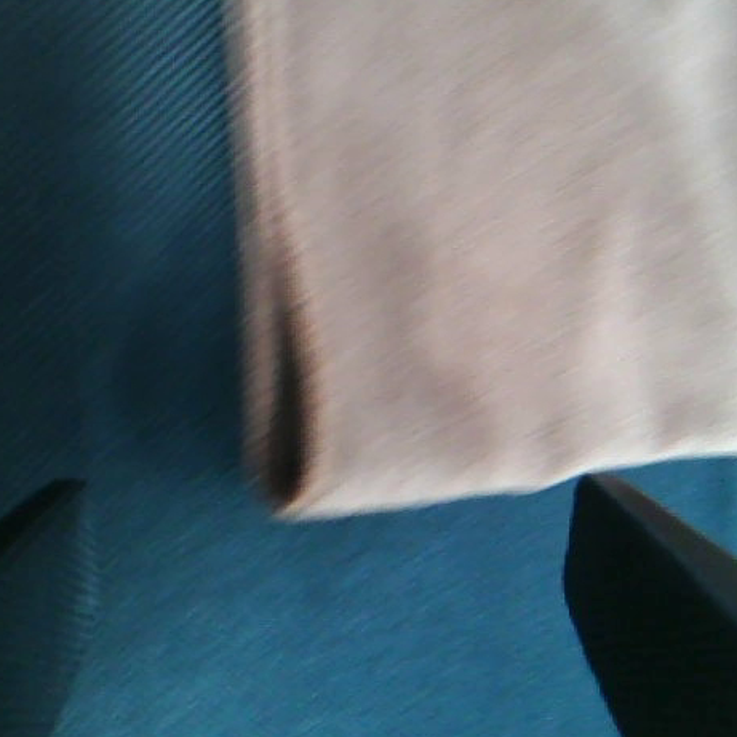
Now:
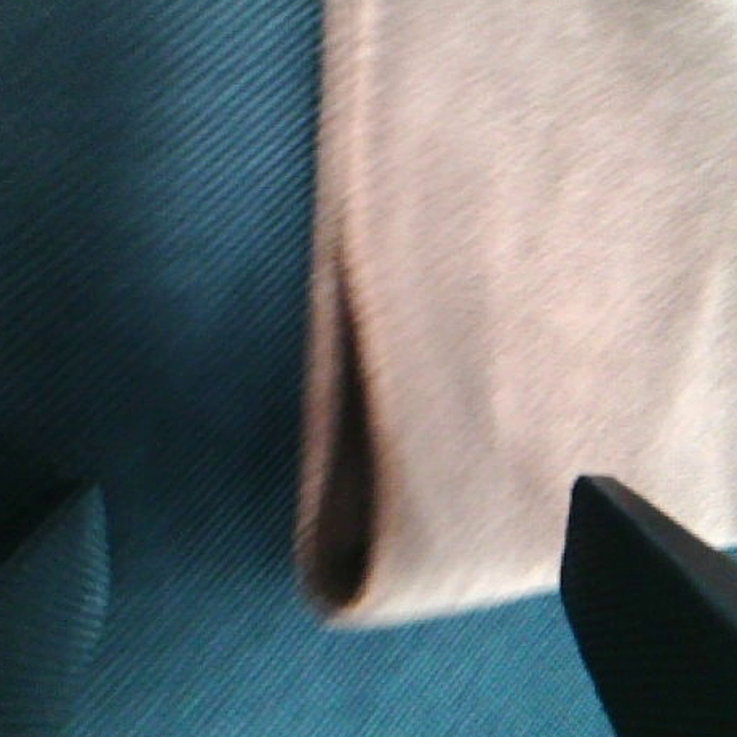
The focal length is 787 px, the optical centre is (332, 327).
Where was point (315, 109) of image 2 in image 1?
[235, 79]
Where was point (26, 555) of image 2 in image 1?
on the gripper
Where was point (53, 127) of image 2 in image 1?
[9, 100]
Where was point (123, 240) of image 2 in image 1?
[75, 196]
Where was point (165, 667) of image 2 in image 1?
[135, 563]
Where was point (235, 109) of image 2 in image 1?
[167, 80]
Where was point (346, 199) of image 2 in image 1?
[270, 156]
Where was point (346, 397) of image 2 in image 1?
[283, 330]
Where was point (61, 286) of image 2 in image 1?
[24, 237]
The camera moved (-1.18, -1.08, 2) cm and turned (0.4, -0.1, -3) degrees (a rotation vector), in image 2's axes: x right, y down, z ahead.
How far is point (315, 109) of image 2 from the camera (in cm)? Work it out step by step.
Same point in image 1: (235, 79)
Lens distortion: small
With the camera's turn undone = (235, 79) rotated by (-0.4, 0.1, 3) degrees = (250, 80)
Parallax in x = 250 - 315 = -65 px
Pixels from centre = 250 - 332 = -82 px
Depth = (focal length · move right - pixels from centre · move ahead) / parallax = (787 · (-1.18) - (-82) · 2) / (-65) = (-928.66 - (-164)) / (-65) = -764.66 / (-65) = 11.8 cm
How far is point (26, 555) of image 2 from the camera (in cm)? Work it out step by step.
Same point in image 1: it moves with the camera, so can't triangulate
Depth by eye ≈ 9.2 cm
